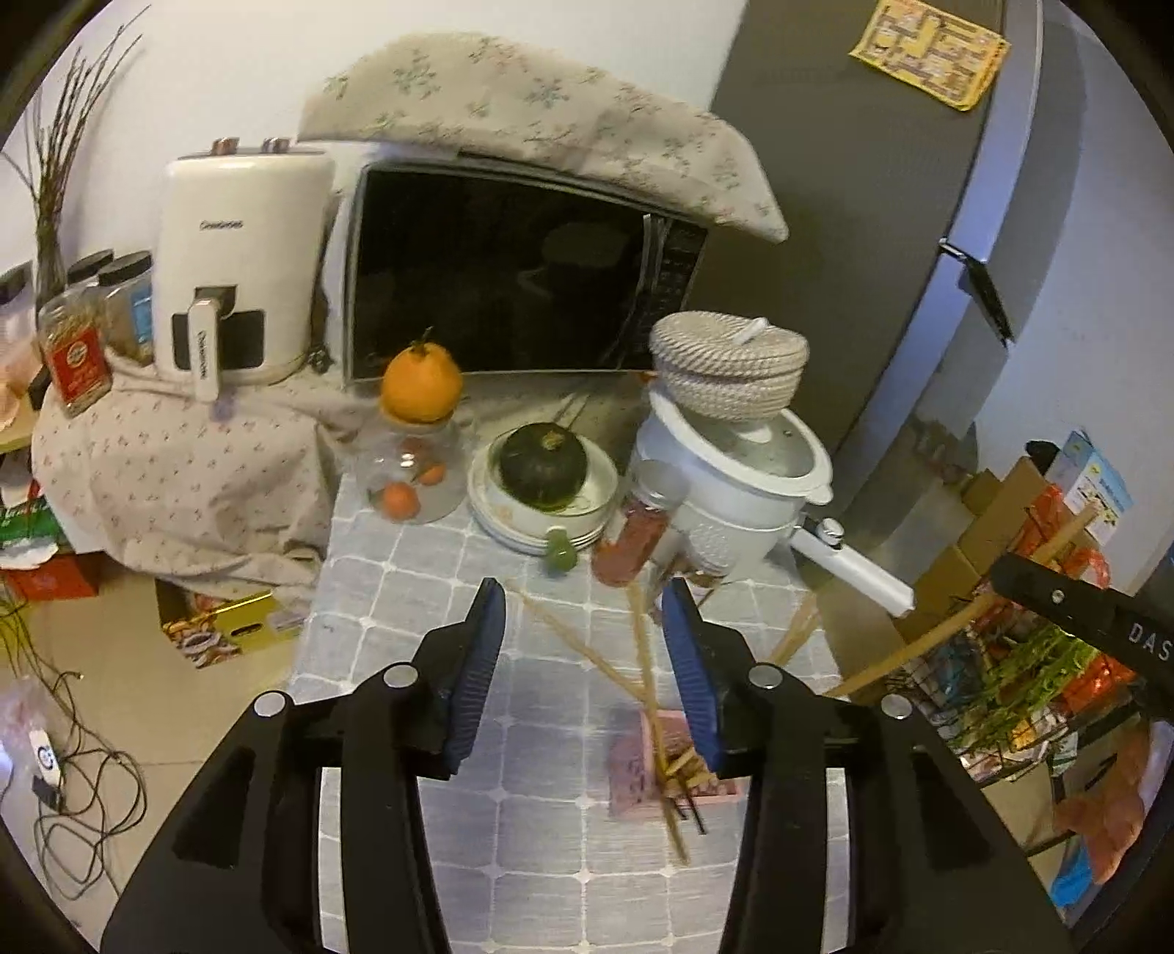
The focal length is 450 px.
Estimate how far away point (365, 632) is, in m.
0.375
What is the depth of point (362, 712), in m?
0.064
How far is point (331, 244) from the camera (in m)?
0.418
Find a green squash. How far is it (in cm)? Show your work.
Position in the image: (540, 459)
Endpoints: (502, 444), (583, 485)
Size in the image = √((583 - 502)² + (485 - 444)²) = 91 px
Physical size ≈ 10.0 cm
Distance from the camera = focal length × physical size / size in the image = 450 × 10.0 / 91 = 49.5 cm
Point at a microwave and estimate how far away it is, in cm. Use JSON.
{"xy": [519, 266], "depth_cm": 46.6}
